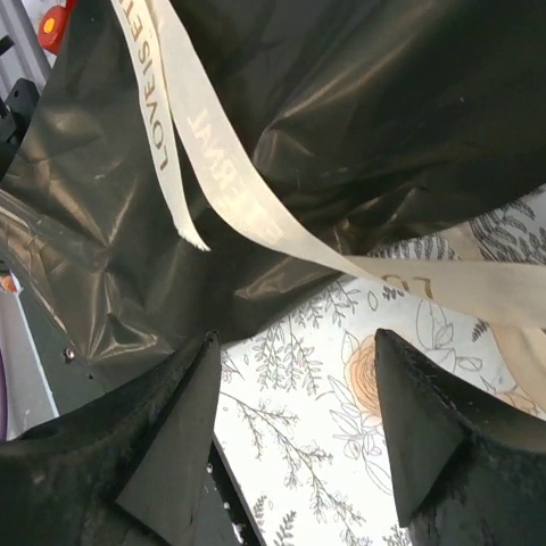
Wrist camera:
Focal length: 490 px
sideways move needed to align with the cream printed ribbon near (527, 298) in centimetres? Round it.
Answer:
9 centimeters to the right
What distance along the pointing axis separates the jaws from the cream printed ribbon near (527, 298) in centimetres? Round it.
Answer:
4 centimeters
